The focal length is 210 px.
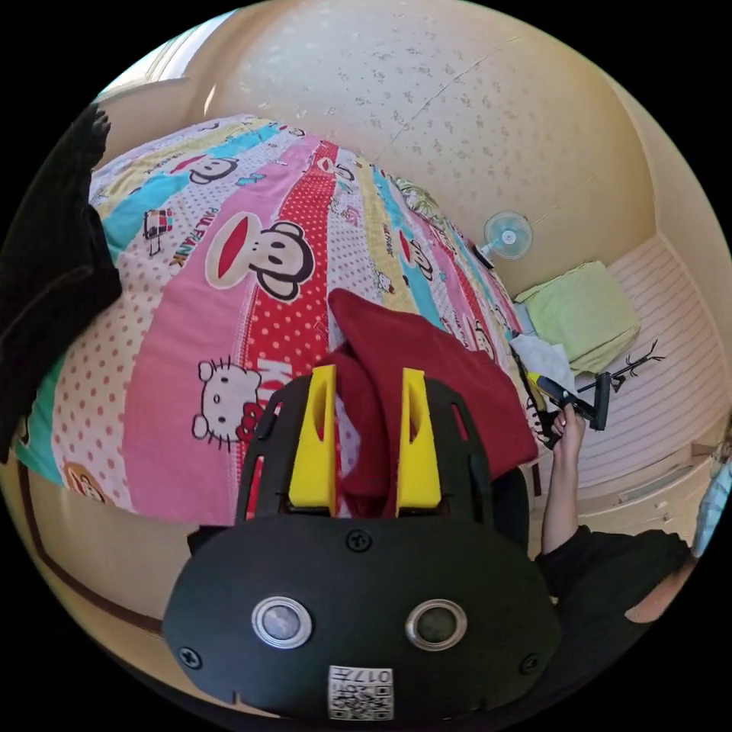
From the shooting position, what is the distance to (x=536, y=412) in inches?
28.37

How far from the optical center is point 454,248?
1.031 meters

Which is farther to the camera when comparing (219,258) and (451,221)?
(451,221)

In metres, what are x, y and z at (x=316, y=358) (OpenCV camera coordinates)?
(-0.064, -0.018, 0.260)

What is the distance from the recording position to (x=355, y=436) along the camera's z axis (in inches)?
9.73

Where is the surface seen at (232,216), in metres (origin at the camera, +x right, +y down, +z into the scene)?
(-0.245, -0.282, 0.277)

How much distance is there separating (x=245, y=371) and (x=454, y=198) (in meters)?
1.771

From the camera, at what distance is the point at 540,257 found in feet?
4.973

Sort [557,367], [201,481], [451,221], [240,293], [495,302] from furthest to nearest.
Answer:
1. [451,221]
2. [495,302]
3. [557,367]
4. [240,293]
5. [201,481]

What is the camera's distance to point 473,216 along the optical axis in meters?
1.293

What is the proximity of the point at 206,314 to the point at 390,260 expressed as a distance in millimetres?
448

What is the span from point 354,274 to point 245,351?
259 mm

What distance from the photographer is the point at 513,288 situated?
196.4 cm

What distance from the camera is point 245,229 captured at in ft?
0.932

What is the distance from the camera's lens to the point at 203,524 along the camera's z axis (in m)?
0.136

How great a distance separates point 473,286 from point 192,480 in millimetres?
1100

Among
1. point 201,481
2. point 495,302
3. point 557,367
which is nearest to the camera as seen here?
point 201,481

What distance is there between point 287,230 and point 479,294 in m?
0.864

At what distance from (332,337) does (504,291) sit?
5.258ft

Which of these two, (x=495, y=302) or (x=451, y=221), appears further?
(x=451, y=221)

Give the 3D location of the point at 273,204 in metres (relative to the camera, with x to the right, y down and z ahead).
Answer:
(-0.199, -0.354, 0.341)

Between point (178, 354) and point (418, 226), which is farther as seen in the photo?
point (418, 226)

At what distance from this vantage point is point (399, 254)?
1.822ft
